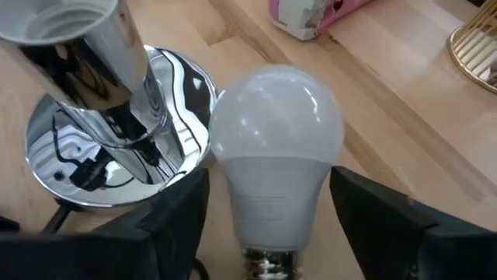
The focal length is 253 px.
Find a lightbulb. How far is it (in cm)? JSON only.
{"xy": [276, 133], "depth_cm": 9.4}
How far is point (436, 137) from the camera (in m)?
0.148
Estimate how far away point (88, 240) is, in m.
0.037
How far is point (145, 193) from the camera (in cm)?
11.0
